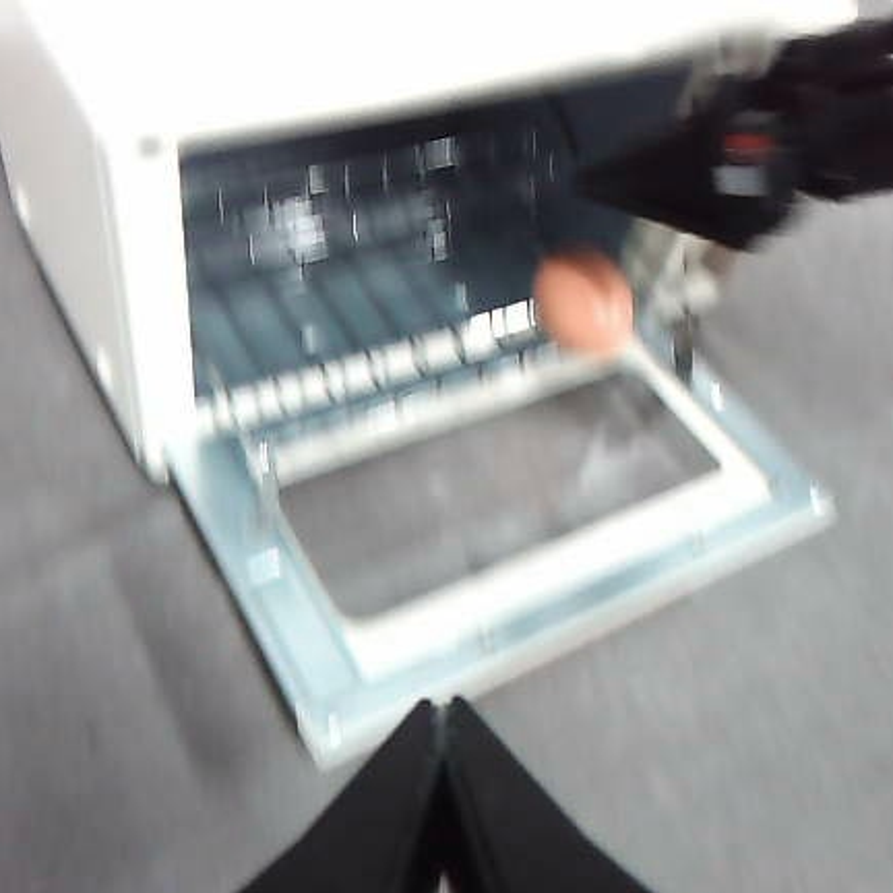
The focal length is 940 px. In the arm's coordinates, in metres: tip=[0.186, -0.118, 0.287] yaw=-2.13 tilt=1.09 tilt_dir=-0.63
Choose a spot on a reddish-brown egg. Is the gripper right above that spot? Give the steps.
Reddish-brown egg: pixel (600, 290)
Spot straight below the gripper: below the picture
Gap right in the picture ~ 0.108 m
Gap up in the picture ~ 0.355 m
Picture right, in the arm's axes = (cos(yaw), sin(yaw)) = (cos(-2.13), sin(-2.13)) = (-0.531, -0.848)
Picture up, in the arm's axes = (-sin(yaw), cos(yaw)) = (0.848, -0.531)
Move = gap right * picture right + gap up * picture up = 0.108 * (-0.531, -0.848) + 0.355 * (0.848, -0.531) = (0.244, -0.280) m
Target = tip + move = (0.186, -0.118) + (0.244, -0.280) = (0.430, -0.398) m
Length of the move = sqrt(0.244**2 + (-0.280)**2) = 0.371 m
Lined up (within 0.02 m)? 0.371 >= 0.02, so no
